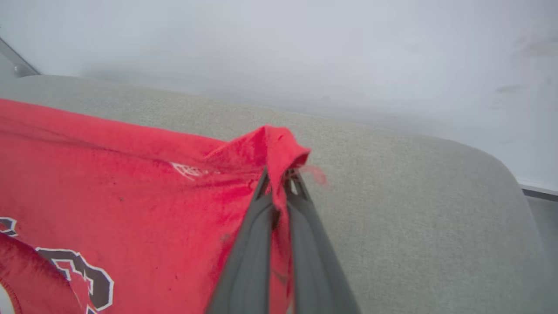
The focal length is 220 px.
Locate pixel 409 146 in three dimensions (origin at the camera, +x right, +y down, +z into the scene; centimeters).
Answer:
(21.6, -1.4, 34.7)

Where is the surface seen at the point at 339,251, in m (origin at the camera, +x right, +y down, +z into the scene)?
(0.073, 0.114, 0.250)

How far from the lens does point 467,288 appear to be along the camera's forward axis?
23.4cm

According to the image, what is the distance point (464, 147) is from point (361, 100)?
22.9 cm

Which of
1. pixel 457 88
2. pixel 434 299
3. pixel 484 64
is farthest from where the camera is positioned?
pixel 457 88

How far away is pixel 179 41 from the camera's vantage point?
497 millimetres

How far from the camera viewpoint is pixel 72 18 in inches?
20.11

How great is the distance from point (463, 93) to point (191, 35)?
1.991 feet

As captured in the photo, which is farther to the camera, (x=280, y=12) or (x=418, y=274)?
(x=280, y=12)

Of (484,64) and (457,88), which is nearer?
(484,64)

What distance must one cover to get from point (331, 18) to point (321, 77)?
12.7 centimetres

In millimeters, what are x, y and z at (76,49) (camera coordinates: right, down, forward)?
(-596, -311, 602)

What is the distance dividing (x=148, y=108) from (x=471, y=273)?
53.3 cm

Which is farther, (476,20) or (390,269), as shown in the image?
(476,20)

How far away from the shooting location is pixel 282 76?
0.508 m

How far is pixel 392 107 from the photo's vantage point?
50.8 cm

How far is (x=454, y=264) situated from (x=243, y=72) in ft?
1.741

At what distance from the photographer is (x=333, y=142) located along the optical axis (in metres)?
0.344

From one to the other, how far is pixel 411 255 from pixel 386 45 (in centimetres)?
36.3

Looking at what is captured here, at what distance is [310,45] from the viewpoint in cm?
43.3

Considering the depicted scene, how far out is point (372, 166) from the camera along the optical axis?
31.9cm

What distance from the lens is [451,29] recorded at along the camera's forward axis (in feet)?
1.145

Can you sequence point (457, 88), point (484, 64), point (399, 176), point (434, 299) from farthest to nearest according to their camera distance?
point (457, 88)
point (484, 64)
point (399, 176)
point (434, 299)
